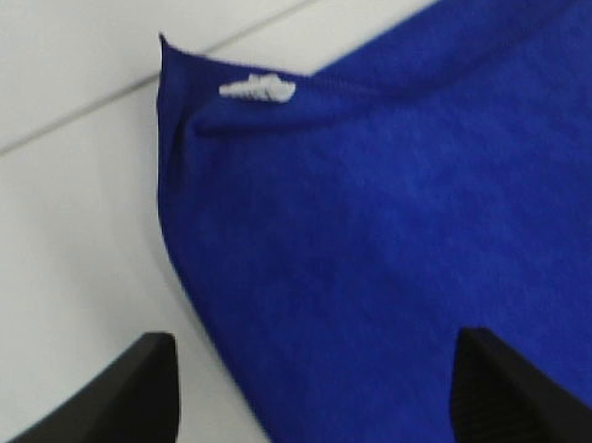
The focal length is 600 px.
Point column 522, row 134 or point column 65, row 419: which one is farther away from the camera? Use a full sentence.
From the camera's viewpoint, the farther of point column 522, row 134 and point column 65, row 419 is point column 522, row 134.
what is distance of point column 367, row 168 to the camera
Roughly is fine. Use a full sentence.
Point column 367, row 168 sits 31 centimetres from the camera.
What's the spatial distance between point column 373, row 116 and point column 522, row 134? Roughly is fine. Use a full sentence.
The estimated distance from point column 522, row 134 to point column 373, row 116 is 8 centimetres.
